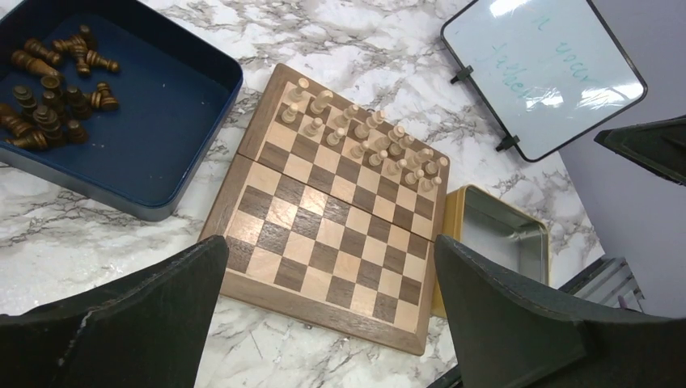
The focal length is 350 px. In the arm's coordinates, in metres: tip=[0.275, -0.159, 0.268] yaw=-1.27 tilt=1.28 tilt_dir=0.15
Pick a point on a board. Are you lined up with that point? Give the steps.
Board: pixel (329, 228)
Spot straight below the gripper: (226, 297)
Gap right in the picture ≈ 0.102 m
Gap up in the picture ≈ 0.079 m
Picture right, in the arm's axes = (cos(yaw), sin(yaw)) = (cos(-1.27), sin(-1.27)) = (0.296, -0.955)
Picture up, in the arm's axes = (-sin(yaw), cos(yaw)) = (0.955, 0.296)
Move = gap right × picture right + gap up × picture up = 0.102 × (0.296, -0.955) + 0.079 × (0.955, 0.296) = (0.106, -0.074) m
Goal = tip + move = (0.275, -0.159) + (0.106, -0.074) = (0.381, -0.233) m
Distance to move = √(0.106² + (-0.074)²) = 0.129 m
Lined up (within 0.02 m)? 0.129 ≥ 0.02, so no
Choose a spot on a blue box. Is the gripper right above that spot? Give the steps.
Blue box: pixel (177, 82)
Spot straight below the gripper: (226, 297)
Gap right in the picture ≈ -0.084 m
Gap up in the picture ≈ 0.232 m
Picture right, in the arm's axes = (cos(yaw), sin(yaw)) = (cos(-1.27), sin(-1.27)) = (0.296, -0.955)
Picture up, in the arm's axes = (-sin(yaw), cos(yaw)) = (0.955, 0.296)
Move = gap right × picture right + gap up × picture up = -0.084 × (0.296, -0.955) + 0.232 × (0.955, 0.296) = (0.197, 0.149) m
Goal = tip + move = (0.275, -0.159) + (0.197, 0.149) = (0.472, -0.010) m
Distance to move = √(0.197² + 0.149²) = 0.247 m
Lined up (within 0.02 m)? 0.247 ≥ 0.02, so no
